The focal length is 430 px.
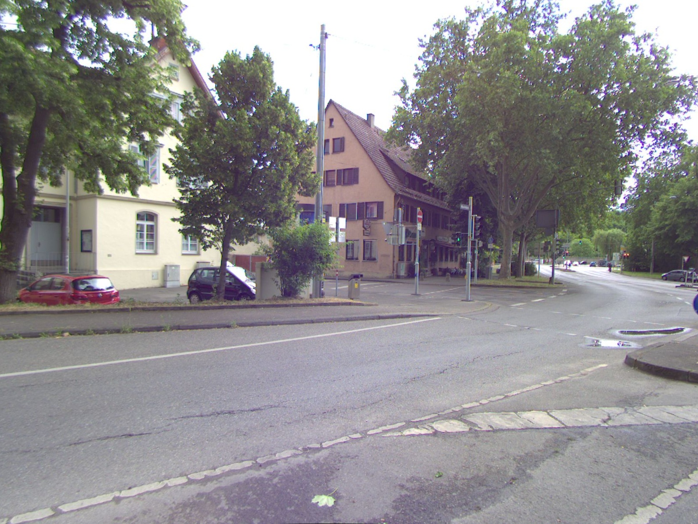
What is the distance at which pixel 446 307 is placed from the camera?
13.6 meters

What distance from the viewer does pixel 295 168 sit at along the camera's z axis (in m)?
12.6

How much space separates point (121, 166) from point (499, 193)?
1051 inches

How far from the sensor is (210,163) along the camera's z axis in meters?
11.8

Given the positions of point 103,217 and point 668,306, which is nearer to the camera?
point 668,306

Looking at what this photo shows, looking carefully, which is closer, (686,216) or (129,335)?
(129,335)

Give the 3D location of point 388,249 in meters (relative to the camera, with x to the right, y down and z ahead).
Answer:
(3.03, -0.98, 33.92)

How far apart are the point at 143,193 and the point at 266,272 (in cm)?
1201

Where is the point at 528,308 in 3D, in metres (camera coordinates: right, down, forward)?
(5.97, 1.47, 14.52)

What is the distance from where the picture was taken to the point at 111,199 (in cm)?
2125

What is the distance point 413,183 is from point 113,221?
26007 millimetres

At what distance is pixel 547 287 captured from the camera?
85.9 feet

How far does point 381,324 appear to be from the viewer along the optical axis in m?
10.0

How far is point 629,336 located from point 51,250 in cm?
2527

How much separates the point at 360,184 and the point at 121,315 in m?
27.7

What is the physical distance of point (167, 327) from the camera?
27.6ft

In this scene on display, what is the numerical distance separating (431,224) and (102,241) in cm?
2931

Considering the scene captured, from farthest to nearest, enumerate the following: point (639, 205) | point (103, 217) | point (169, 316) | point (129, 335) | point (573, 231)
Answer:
1. point (639, 205)
2. point (573, 231)
3. point (103, 217)
4. point (169, 316)
5. point (129, 335)

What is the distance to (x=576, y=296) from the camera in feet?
64.5

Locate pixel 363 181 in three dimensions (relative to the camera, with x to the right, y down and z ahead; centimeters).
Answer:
(111, -627, 3489)

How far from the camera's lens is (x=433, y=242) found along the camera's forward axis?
4313 cm

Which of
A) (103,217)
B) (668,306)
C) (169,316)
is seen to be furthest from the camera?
(103,217)

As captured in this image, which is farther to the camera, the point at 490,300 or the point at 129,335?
the point at 490,300
